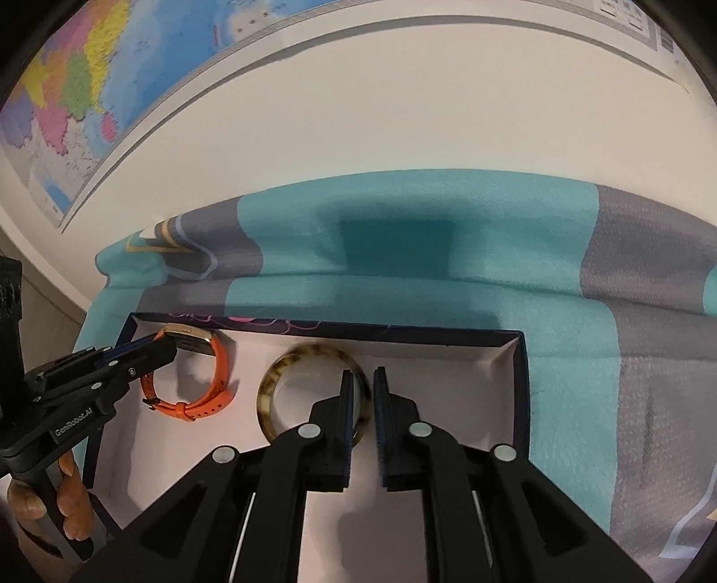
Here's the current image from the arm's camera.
| depth to the spot at column 362, row 515 | 10 centimeters. |
| distance between the spot at column 222, row 423 and the spot at column 310, row 542 | 9 centimeters. |
| shallower of the spot at column 222, row 423 and the spot at column 339, row 193 | The spot at column 222, row 423. |
| estimated depth of the spot at column 174, row 401 | 16 centimeters. |
| the spot at column 310, row 542 z distance from camera | 10 centimeters. |
| distance between the spot at column 362, row 515 and the spot at column 339, row 193 | 18 centimeters. |
